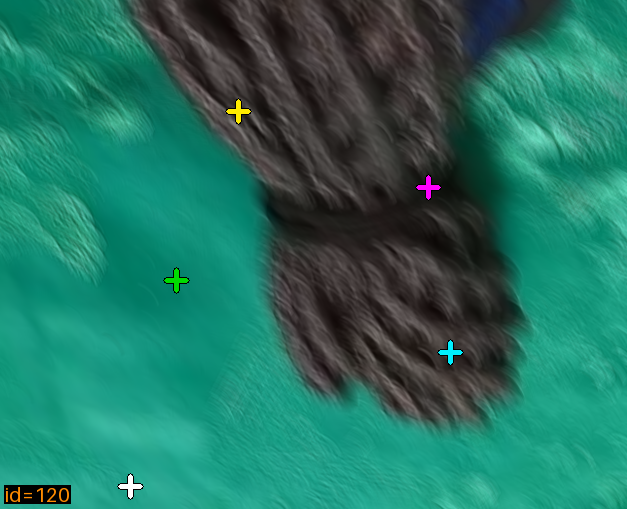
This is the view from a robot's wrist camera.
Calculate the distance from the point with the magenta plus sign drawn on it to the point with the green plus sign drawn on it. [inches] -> 2.6
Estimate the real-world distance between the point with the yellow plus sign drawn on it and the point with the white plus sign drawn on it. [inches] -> 5.8
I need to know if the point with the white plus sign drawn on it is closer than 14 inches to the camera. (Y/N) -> Y.
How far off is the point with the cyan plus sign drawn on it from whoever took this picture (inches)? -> 4.7
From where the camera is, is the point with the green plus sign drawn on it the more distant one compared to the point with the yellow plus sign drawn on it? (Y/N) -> Y.
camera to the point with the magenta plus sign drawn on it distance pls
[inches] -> 3.9
